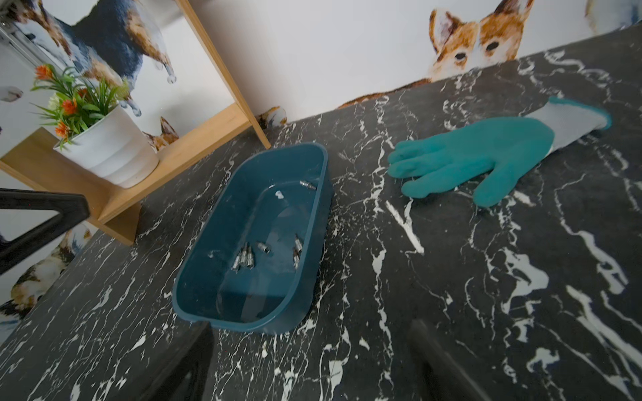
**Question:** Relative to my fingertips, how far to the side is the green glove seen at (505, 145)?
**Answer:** right 22.4 cm

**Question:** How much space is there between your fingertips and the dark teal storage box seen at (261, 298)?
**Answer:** 20.6 cm

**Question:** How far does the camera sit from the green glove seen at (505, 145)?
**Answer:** 26.1 cm

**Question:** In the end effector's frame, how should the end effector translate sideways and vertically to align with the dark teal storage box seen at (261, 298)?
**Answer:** left 6.4 cm and down 13.8 cm

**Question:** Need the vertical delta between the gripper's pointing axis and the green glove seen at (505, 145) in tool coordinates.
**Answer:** up 2.7 cm

